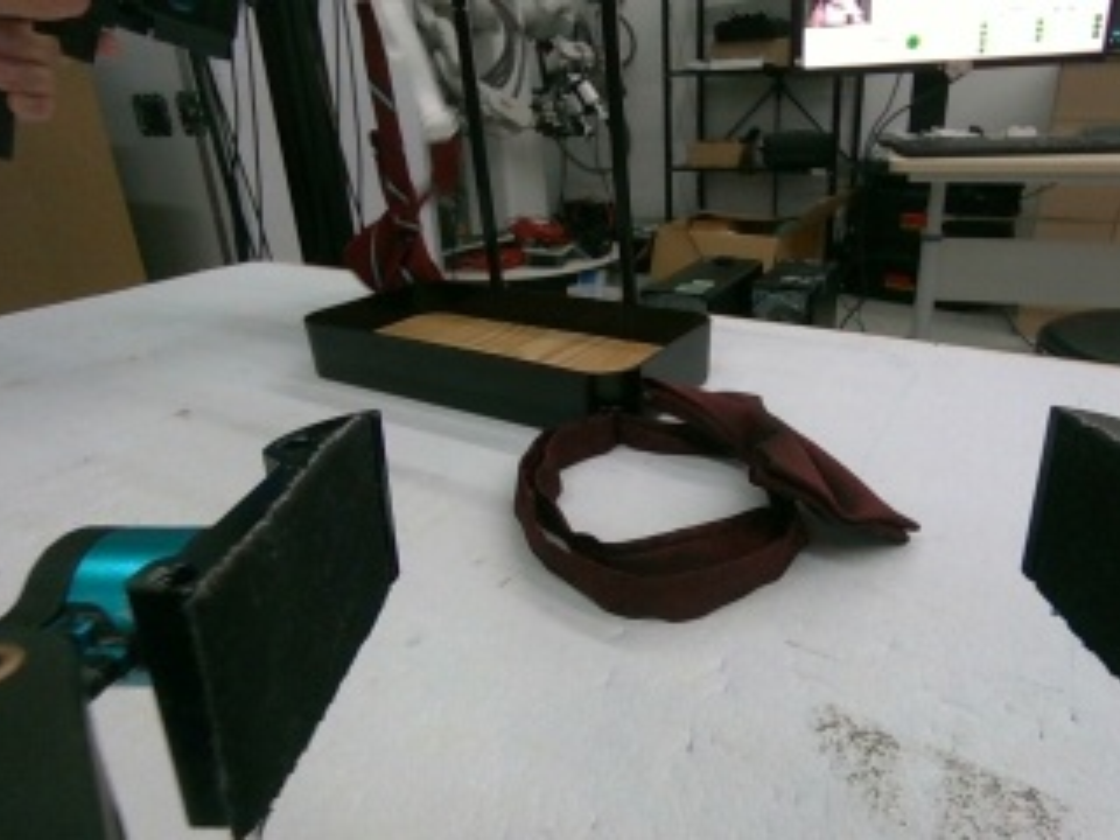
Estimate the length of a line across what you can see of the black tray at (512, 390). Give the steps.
Physical size: about 19.8 cm
Edges: (308, 330), (700, 379)
Apparent size = sqrt((700 - 308)^2 + (379 - 330)^2) = 395 px
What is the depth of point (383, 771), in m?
0.164
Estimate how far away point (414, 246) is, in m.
0.460
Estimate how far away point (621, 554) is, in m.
0.219
